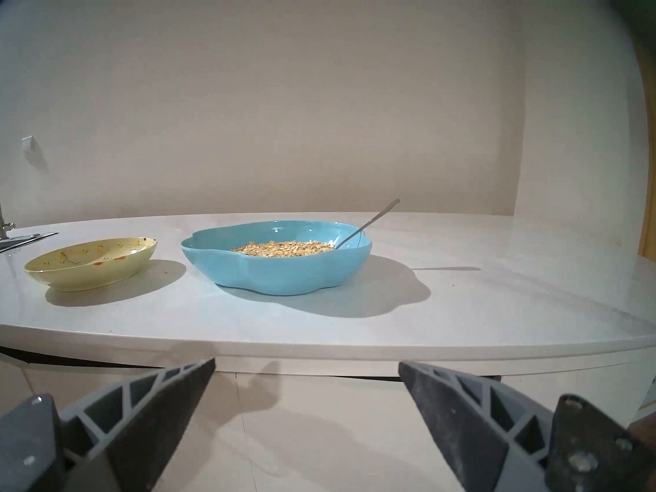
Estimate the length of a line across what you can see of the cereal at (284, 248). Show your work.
True span ~ 15.0 cm
Edges: (232, 249), (332, 248)
Span in the image = sqrt((332 - 232)**2 + (249 - 248)**2) = 100 px
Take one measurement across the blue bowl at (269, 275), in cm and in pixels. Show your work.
True span ~ 19.1 cm
Edges: (187, 258), (366, 258)
Span in the image = 366 - 187 = 179 px
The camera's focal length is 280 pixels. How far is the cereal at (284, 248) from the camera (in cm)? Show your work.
Depth = focal length * true span / span in the image = 280 * 15.0 / 100 = 42.0 cm
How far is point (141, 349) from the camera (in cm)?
22.2
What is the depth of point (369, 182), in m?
1.080
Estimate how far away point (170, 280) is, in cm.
34.5
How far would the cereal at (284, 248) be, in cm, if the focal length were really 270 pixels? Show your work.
Depth = focal length * true span / span in the image = 270 * 15.0 / 100 = 40.5 cm
